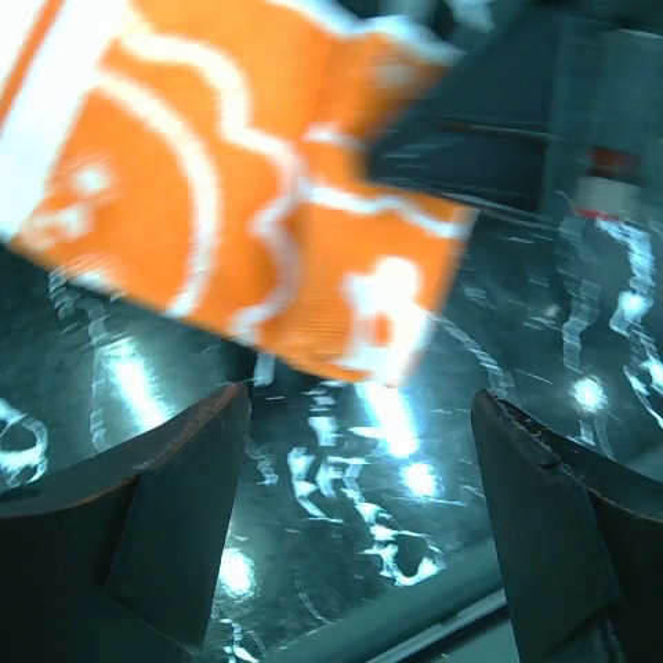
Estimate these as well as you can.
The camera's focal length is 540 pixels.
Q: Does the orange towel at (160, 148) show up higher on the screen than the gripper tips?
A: yes
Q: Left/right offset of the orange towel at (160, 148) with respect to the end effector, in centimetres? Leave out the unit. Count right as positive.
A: -7.5
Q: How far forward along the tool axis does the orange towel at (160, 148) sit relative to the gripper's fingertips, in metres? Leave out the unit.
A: 0.098
